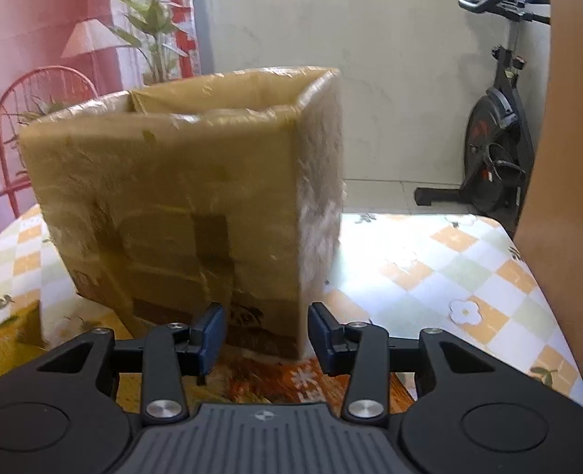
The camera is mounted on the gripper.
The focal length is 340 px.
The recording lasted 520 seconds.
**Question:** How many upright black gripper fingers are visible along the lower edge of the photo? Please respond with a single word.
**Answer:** Two

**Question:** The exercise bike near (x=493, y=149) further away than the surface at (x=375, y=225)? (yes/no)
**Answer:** yes

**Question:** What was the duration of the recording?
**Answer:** 520 seconds

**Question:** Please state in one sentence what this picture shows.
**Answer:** The picture shows a close view of a large, open brown box inside a furnished room.

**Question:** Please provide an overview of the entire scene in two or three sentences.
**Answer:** A large brown box with an open top stands on a pale patterned surface in an indoor room. Behind it are a plain light wall, a reddish chair and a leafy plant on the left, and a black machine resembling an exercise bike on the right. Small purple speckles are scattered across the image.

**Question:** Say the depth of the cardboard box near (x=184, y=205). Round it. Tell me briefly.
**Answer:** 8 inches, roughly.

